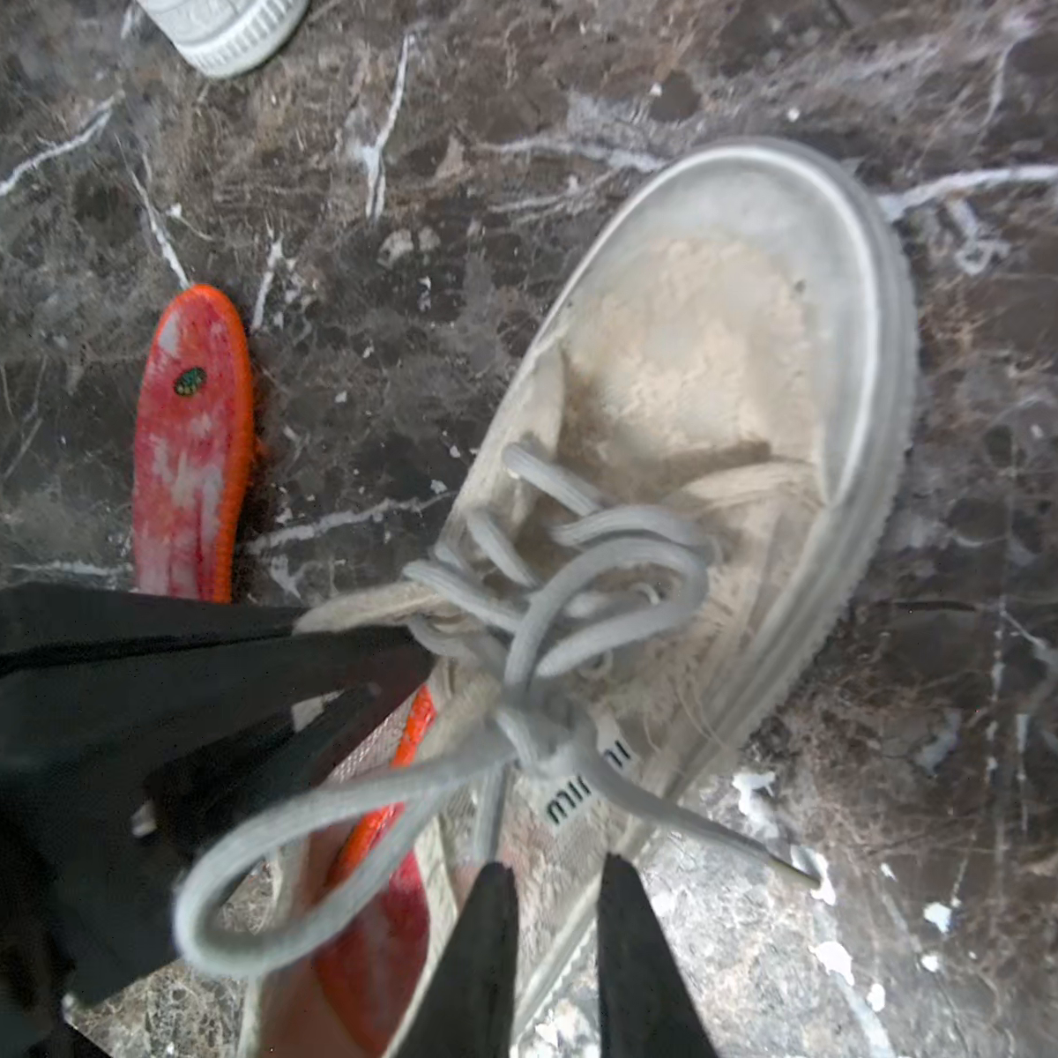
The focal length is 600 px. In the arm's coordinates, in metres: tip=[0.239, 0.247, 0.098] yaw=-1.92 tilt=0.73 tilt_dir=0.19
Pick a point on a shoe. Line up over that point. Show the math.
Shoe: pixel (660, 534)
Going straight down, the gripper lands at: (614, 828)
Error right in the image ≈ 0.013 m
Error up in the image ≈ 0.056 m
Image right, in the arm's axes = (cos(yaw), sin(yaw)) = (cos(-1.92), sin(-1.92)) = (-0.342, -0.940)
Image up, in the arm's axes = (-sin(yaw), cos(yaw)) = (0.940, -0.342)
Move = error right × image right + error up × image up = 0.013 × (-0.342, -0.940) + 0.056 × (0.940, -0.342) = (0.048, -0.031) m
Goal = tip + move = (0.239, 0.247) + (0.048, -0.031) = (0.287, 0.216) m
Distance to move = √(0.048² + (-0.031)²) = 0.057 m
Lined up already (within 0.02 m)? 0.057 ≥ 0.02, so no
